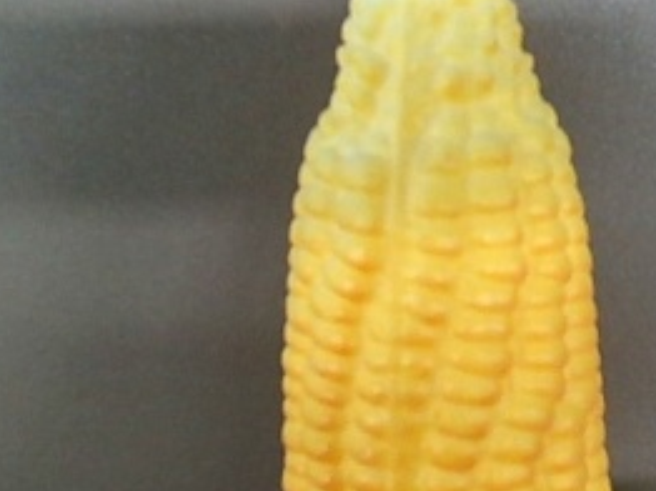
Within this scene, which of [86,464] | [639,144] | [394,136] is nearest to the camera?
[394,136]

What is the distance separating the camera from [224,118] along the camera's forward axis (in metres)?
0.153

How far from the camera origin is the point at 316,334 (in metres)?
0.125

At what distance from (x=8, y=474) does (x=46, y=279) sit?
0.035 m

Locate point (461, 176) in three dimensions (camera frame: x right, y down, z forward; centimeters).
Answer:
(1.6, -0.8, 11.8)

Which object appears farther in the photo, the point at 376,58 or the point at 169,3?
the point at 169,3

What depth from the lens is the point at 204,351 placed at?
0.163 m

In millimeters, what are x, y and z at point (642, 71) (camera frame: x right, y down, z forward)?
(47, -26, 141)

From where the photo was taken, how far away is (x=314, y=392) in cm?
12.6

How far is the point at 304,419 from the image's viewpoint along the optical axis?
128 millimetres

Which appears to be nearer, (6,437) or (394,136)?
(394,136)

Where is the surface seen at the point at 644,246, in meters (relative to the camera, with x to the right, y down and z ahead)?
(0.050, 0.000, 0.147)

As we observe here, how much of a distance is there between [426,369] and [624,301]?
4.6cm

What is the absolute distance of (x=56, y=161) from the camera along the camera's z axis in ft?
0.521

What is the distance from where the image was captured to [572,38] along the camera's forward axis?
0.464ft

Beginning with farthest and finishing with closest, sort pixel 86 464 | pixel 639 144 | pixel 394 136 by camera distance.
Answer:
pixel 86 464 > pixel 639 144 > pixel 394 136

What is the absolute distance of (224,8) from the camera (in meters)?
0.149

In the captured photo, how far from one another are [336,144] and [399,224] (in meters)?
0.013

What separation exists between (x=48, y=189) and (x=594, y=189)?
3.32 inches

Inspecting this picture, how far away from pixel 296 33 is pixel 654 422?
84 millimetres

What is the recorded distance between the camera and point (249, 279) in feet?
0.520
